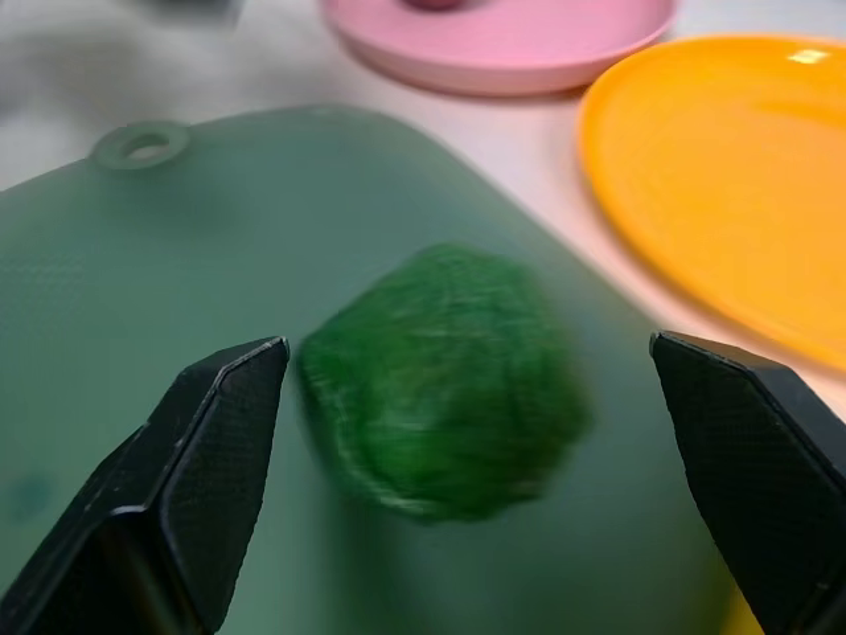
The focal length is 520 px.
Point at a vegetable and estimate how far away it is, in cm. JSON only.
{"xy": [450, 376], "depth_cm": 9.7}
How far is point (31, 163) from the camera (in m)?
0.21
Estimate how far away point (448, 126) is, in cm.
23.4
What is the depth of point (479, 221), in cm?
19.2
